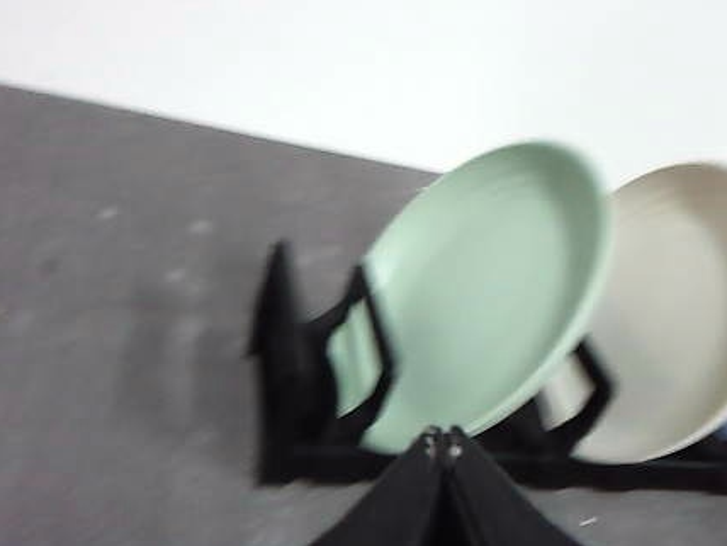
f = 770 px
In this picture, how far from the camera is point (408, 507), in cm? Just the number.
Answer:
9.9
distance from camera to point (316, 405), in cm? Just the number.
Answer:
43.5
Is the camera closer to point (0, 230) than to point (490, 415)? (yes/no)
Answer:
No
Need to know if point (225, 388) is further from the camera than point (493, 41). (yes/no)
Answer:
No
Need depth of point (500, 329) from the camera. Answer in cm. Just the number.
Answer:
42.1
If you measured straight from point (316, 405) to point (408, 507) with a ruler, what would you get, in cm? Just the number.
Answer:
34.0
